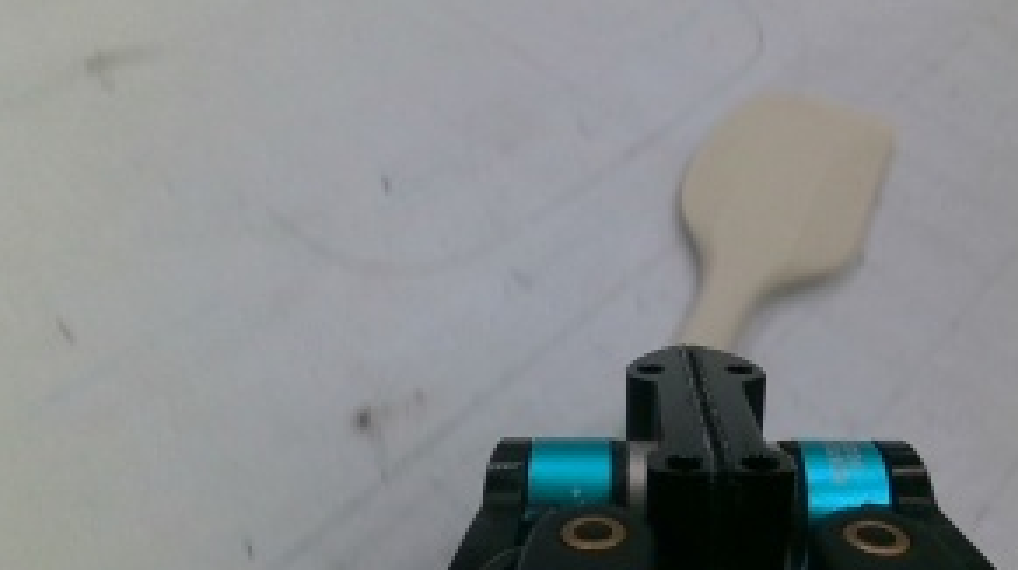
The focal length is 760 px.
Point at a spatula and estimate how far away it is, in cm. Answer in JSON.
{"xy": [788, 166], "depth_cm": 18.0}
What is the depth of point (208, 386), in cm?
13.1
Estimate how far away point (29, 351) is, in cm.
13.1
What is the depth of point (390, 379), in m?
0.14
